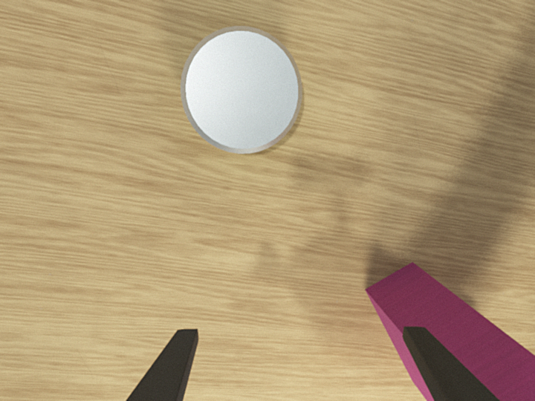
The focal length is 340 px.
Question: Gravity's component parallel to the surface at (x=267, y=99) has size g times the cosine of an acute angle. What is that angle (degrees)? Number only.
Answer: 90

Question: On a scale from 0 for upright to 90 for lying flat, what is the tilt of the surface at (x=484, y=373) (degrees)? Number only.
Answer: 0

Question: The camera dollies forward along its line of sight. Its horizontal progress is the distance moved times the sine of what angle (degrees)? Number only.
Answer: 17

